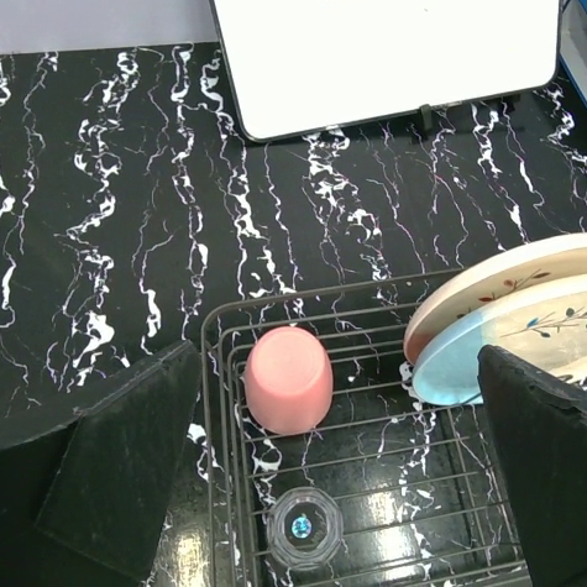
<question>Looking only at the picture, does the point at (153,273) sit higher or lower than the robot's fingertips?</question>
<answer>Higher.</answer>
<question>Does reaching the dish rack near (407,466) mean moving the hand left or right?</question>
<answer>Right.</answer>
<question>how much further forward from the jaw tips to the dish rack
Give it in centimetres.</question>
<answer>Around 8.7 cm.</answer>
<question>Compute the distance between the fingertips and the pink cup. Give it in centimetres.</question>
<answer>Around 19.8 cm.</answer>
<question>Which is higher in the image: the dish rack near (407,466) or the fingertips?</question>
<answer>The fingertips.</answer>
